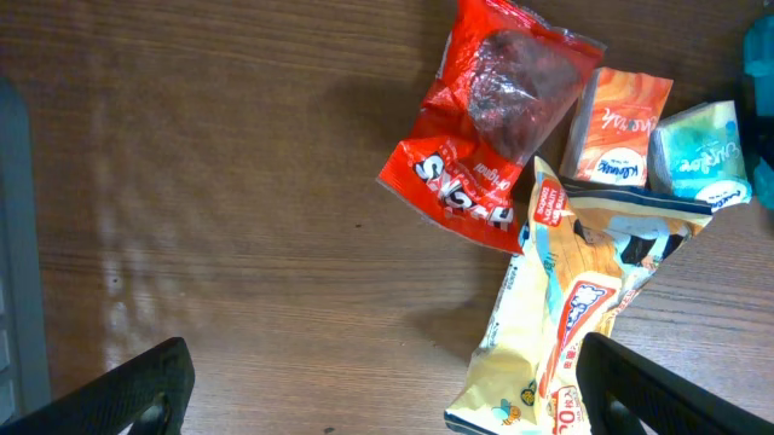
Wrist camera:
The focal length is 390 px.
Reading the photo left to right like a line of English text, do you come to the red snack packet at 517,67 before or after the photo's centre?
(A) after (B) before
A
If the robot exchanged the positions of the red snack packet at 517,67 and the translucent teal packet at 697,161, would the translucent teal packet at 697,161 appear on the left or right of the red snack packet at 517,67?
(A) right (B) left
B
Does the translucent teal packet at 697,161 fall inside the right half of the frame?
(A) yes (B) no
A
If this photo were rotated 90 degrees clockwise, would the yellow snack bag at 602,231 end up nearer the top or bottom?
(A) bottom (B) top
A
